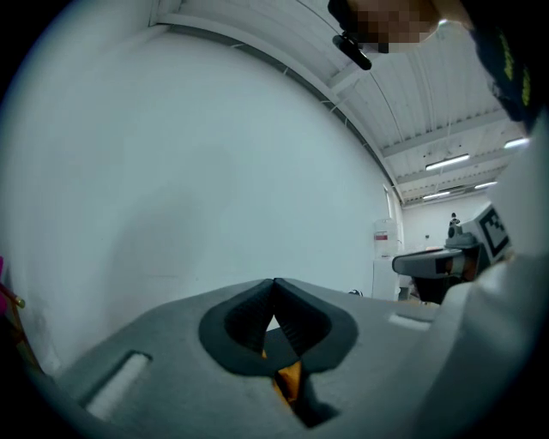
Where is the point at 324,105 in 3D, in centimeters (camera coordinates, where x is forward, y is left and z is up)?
(127.4, -66.0, 146.5)

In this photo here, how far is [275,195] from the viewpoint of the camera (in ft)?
2.106

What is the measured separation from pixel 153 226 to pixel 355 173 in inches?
70.51

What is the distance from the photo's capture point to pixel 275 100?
0.781 meters

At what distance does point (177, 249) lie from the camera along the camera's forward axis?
379mm

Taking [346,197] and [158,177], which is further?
[346,197]

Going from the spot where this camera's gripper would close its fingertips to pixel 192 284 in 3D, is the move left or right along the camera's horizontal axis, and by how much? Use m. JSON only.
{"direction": "left", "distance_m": 0.291}

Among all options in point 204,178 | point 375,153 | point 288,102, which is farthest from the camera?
point 375,153

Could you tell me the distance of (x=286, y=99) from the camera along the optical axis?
2.799ft

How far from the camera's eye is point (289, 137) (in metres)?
0.777

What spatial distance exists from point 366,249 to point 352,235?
1.326 ft

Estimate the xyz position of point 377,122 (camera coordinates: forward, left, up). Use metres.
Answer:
(1.463, -1.705, 1.583)

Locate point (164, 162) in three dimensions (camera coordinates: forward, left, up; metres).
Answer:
(0.378, 0.409, 0.213)

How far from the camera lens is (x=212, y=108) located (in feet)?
1.655

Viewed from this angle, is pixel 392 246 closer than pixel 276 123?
No

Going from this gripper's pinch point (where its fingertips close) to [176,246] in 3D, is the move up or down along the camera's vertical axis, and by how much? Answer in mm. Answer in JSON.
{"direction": "down", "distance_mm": 41}

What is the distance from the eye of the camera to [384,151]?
6.603 feet

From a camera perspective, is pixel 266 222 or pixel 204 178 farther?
pixel 266 222

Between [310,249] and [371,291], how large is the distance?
130.0cm

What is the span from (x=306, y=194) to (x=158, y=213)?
2.429ft

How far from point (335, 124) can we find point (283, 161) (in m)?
1.284

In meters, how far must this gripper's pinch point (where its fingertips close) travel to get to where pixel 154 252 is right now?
0.461

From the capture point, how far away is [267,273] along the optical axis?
1.809 feet

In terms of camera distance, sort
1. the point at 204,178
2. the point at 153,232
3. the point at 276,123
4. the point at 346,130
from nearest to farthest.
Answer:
the point at 153,232
the point at 204,178
the point at 276,123
the point at 346,130

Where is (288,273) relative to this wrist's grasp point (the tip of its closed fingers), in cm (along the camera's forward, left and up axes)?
(50.4, -6.9, -21.6)

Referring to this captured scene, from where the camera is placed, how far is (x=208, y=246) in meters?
0.440

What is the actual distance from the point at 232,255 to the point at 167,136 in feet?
1.830
